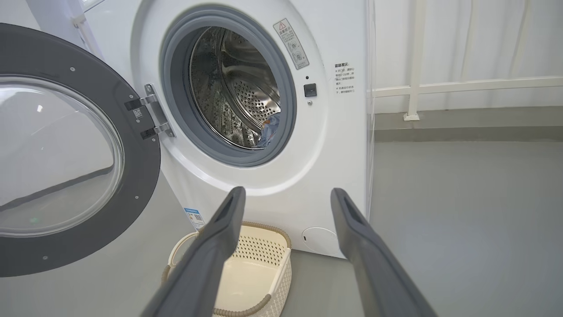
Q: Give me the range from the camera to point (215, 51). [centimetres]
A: 67.7
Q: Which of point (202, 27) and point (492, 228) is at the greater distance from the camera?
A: point (492, 228)
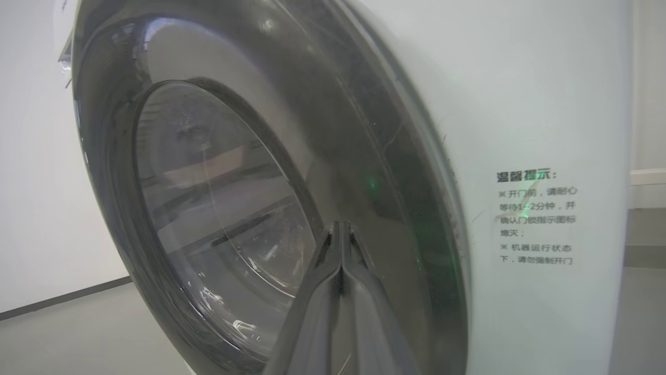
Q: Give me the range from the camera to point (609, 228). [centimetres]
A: 8.5
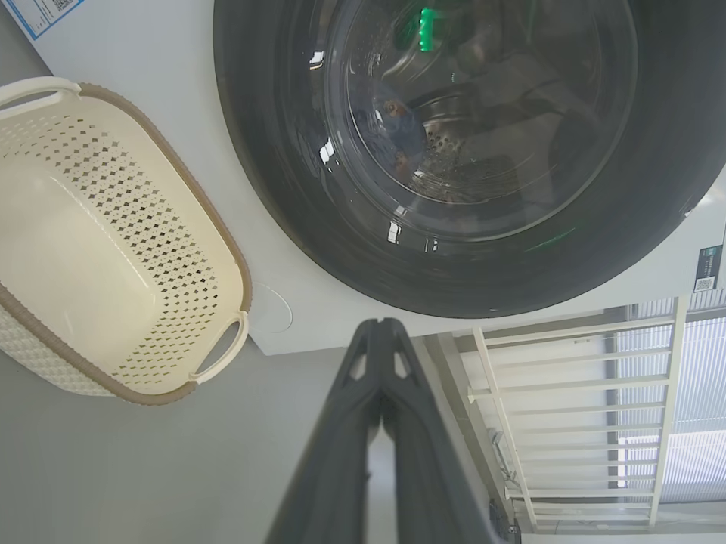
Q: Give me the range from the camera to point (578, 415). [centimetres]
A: 155.2
